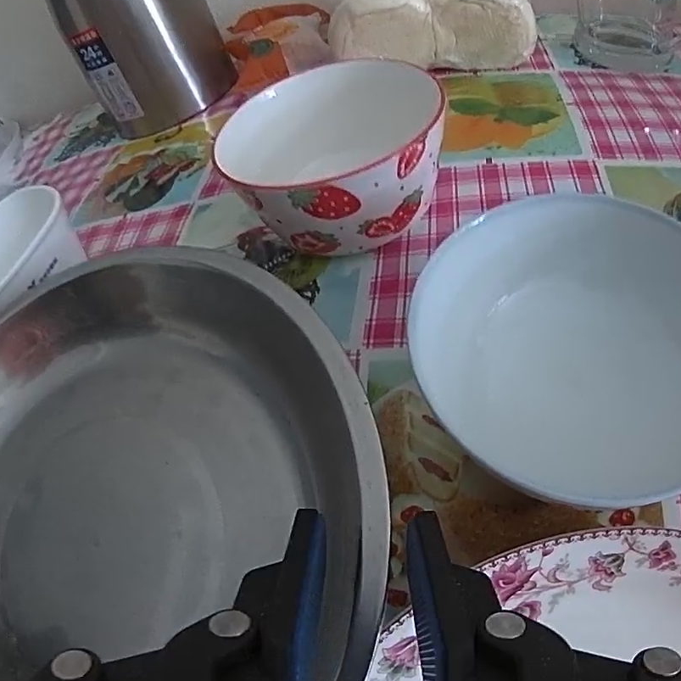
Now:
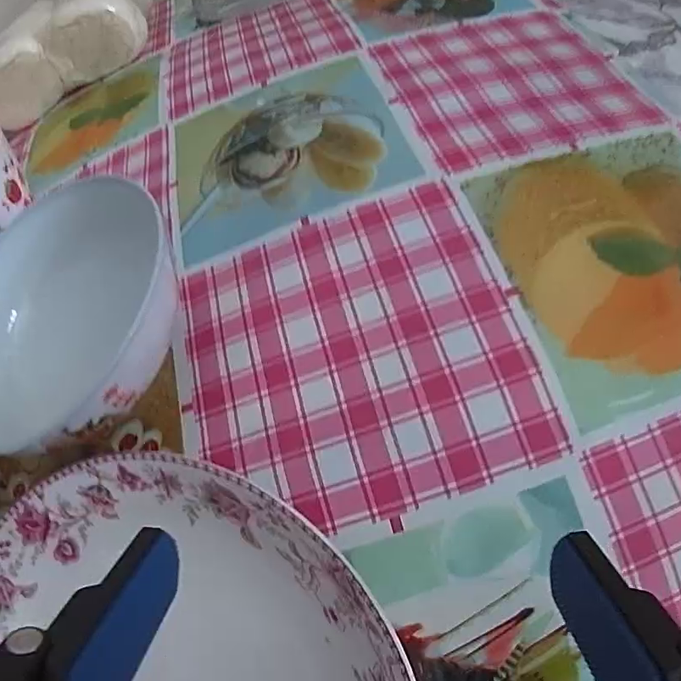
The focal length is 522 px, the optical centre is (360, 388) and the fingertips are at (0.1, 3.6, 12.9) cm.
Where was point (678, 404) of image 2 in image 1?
out of view
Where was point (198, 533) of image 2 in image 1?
out of view
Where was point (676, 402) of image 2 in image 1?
out of view
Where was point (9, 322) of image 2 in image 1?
[495, 304]
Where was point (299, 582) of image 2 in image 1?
out of view
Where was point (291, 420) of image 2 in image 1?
out of view
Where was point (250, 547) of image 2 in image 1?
out of view
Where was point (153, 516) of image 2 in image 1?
[649, 595]
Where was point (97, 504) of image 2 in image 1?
[598, 573]
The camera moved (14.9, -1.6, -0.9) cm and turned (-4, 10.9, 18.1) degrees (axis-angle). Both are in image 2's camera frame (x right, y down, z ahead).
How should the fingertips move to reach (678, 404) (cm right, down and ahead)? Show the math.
In image 1: out of view, so can't triangulate
Estimated depth ≈ 15.3 cm
Right of the camera ≈ 10.8 cm
Down from the camera ≈ 0.5 cm
From the fingertips = (right, down, depth) - fingertips = (10.8, 0.5, 15.3) - (0.1, 3.6, 12.9) = (10.7, -3.1, 2.4) cm
If I closed now, would that point be between the fingertips? no
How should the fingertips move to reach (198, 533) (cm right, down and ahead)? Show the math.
In image 1: out of view, so can't triangulate
Estimated depth ≈ 16.2 cm
Right of the camera ≈ -5.3 cm
Down from the camera ≈ 4.8 cm
From the fingertips = (right, down, depth) - fingertips = (-5.3, 4.8, 16.2) - (0.1, 3.6, 12.9) = (-5.4, 1.2, 3.3) cm
If I closed now, would that point be between the fingertips? no
